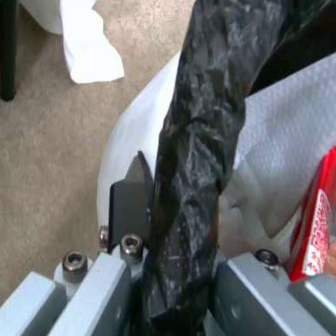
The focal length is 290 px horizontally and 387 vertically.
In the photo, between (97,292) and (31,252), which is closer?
(97,292)

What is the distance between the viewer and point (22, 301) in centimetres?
6.9

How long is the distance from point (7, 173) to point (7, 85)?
0.104 m

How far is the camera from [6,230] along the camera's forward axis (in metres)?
0.374

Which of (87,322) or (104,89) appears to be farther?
(104,89)

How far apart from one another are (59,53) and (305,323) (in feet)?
1.736

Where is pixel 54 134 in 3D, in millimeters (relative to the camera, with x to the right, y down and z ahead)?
(-190, -43, 456)

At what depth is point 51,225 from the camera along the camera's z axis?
40.9 cm

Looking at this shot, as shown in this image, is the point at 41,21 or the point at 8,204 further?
the point at 41,21

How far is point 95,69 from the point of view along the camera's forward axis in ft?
1.717

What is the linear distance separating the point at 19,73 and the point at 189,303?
18.88 inches

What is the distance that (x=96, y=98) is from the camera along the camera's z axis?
52.0cm

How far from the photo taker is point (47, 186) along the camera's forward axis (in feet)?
1.387

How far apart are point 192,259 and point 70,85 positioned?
47.8 centimetres

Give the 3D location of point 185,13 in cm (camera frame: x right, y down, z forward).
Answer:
(4.1, -29.2, 73.5)

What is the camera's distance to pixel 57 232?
16.17 inches

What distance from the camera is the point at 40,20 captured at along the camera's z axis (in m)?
0.492

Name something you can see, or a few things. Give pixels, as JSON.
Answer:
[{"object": "crinkly black bag", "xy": [200, 142]}, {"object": "glossy red wrapper", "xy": [316, 218]}]
